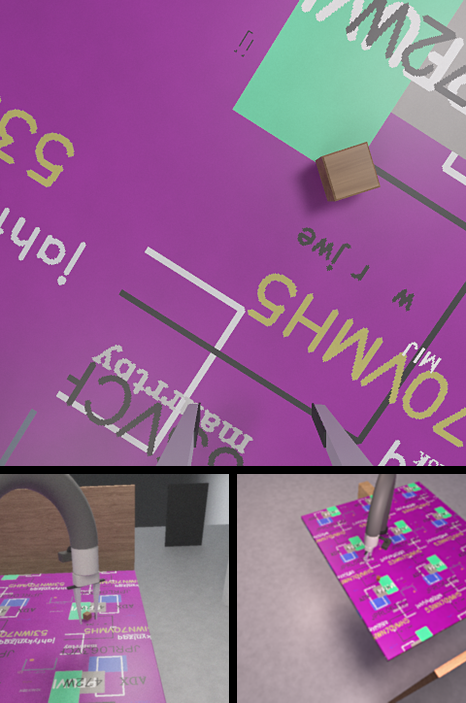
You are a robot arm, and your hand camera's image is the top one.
What depth would a depth sensor at the camera report for the block seen at (348, 172)? about 0.182 metres
What is the distance between the camera and the point at (447, 65)? about 0.196 metres
Where along the depth axis is the point at (194, 240), counting from the camera? about 0.207 metres
For this image, is the point at (110, 375) less than 0.33 metres away from the camera? yes
